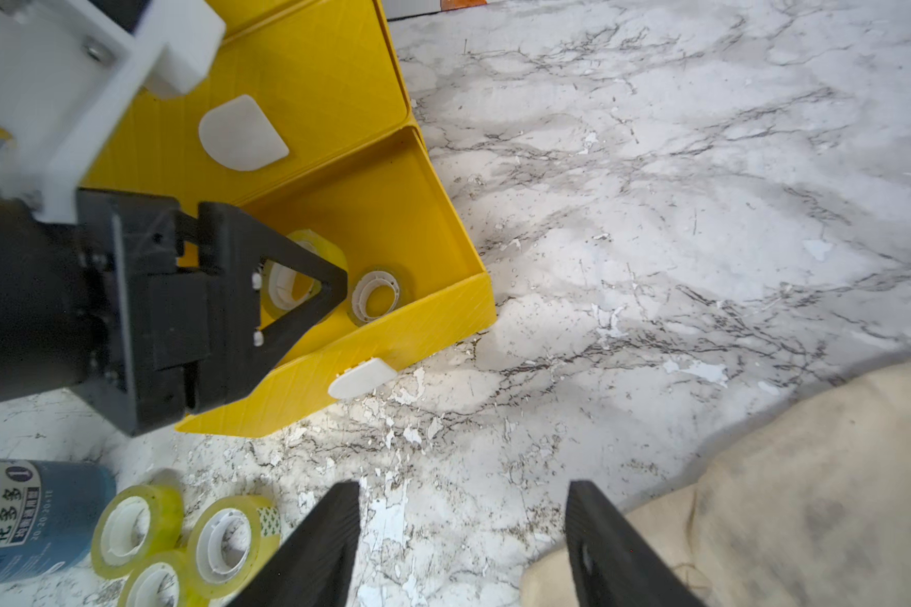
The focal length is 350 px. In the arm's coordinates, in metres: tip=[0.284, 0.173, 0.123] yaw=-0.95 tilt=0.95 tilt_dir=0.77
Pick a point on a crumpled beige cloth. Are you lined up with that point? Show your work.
Crumpled beige cloth: at (813, 482)
Spot straight below the gripper: (494, 501)
Error right in the picture: about 0.154 m
Error up in the picture: about 0.009 m
Picture right, in the arm's axes = (cos(yaw), sin(yaw)) = (cos(-0.95), sin(-0.95)) = (0.582, -0.813)
Picture up, in the arm's axes = (-sin(yaw), cos(yaw)) = (0.813, 0.582)
Move = error right * picture right + error up * picture up = 0.154 * (0.582, -0.813) + 0.009 * (0.813, 0.582) = (0.097, -0.120) m
Goal = tip + move = (0.284, 0.173) + (0.097, -0.120) = (0.381, 0.053) m
Length of the move = sqrt(0.097^2 + (-0.120)^2) = 0.154 m
Lined up (within 0.02 m)? 0.154 >= 0.02, so no
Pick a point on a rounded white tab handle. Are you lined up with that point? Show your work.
Rounded white tab handle: at (363, 378)
Spot straight below the gripper: (494, 501)
Error right in the picture: about -0.071 m
Error up in the picture: about 0.059 m
Picture right, in the arm's axes = (cos(yaw), sin(yaw)) = (cos(-0.95), sin(-0.95)) = (0.582, -0.813)
Picture up, in the arm's axes = (-sin(yaw), cos(yaw)) = (0.813, 0.582)
Move = error right * picture right + error up * picture up = -0.071 * (0.582, -0.813) + 0.059 * (0.813, 0.582) = (0.007, 0.092) m
Goal = tip + move = (0.284, 0.173) + (0.007, 0.092) = (0.291, 0.265) m
Length of the move = sqrt(0.007^2 + 0.092^2) = 0.092 m
Lined up (within 0.02 m)? 0.092 >= 0.02, so no
